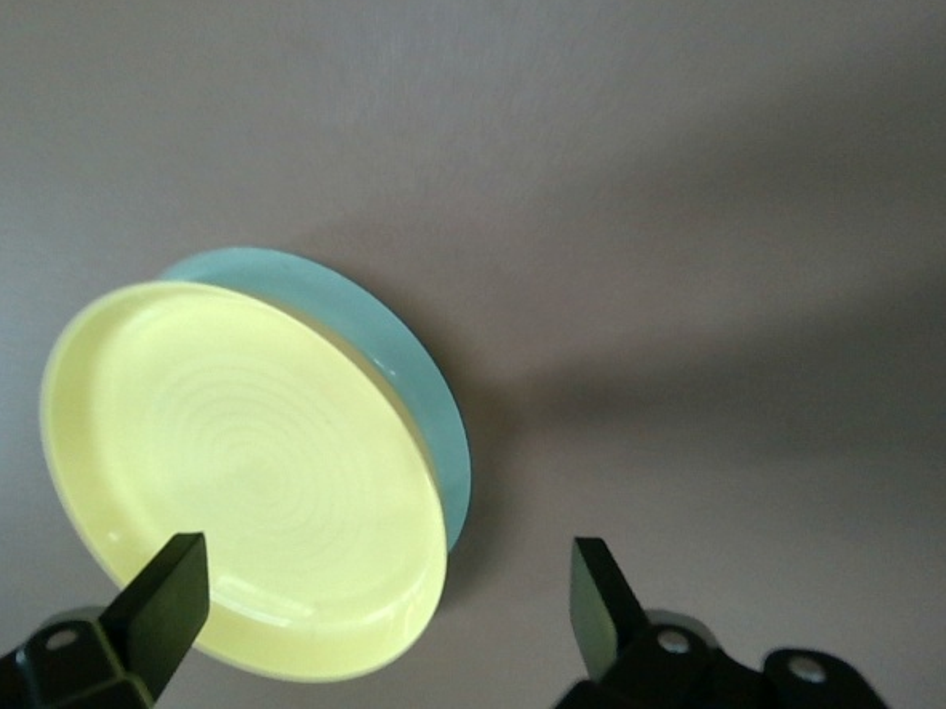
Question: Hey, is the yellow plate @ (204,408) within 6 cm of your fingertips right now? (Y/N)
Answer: N

